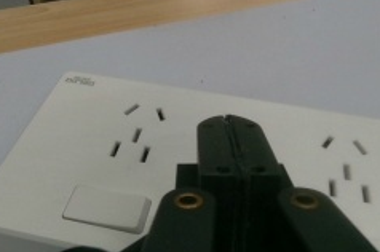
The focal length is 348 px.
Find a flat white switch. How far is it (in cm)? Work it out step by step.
Pixel: (106, 206)
Endpoints: (69, 199), (147, 216)
Size in pixels = sqrt((147 - 69)**2 + (216 - 199)**2) = 80 px
Real size ~ 2.9 cm
Distance = focal length * real size / size in pixels = 348 * 2.9 / 80 = 12.6 cm
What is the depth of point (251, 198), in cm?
8.0
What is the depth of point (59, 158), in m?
0.140
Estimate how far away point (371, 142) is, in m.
0.150
